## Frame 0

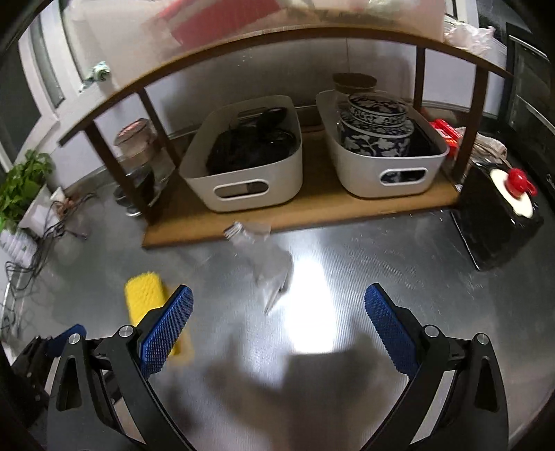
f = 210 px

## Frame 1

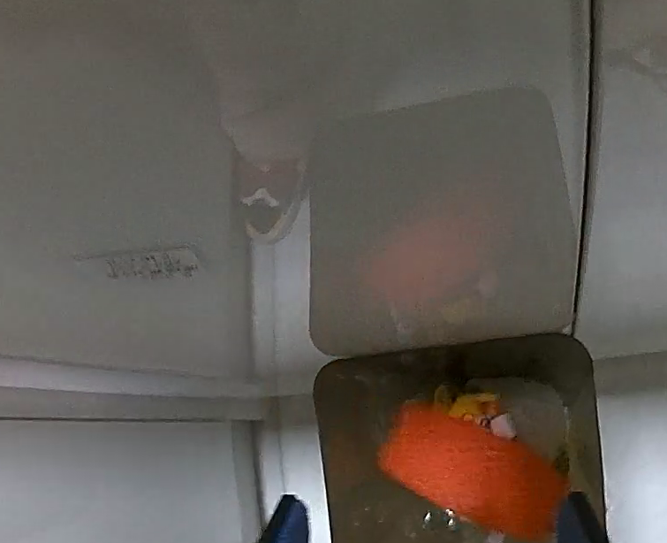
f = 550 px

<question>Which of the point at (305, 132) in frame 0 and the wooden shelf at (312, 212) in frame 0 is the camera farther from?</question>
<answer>The point at (305, 132) in frame 0.</answer>
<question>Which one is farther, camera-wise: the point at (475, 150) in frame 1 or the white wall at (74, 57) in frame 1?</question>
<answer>The point at (475, 150) in frame 1.</answer>
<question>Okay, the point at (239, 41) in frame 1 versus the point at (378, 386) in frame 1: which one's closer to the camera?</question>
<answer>The point at (239, 41) in frame 1.</answer>
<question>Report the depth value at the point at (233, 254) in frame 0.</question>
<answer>Approximately 9 inches.</answer>
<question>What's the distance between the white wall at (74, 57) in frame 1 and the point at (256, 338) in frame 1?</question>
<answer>Approximately 10 inches.</answer>
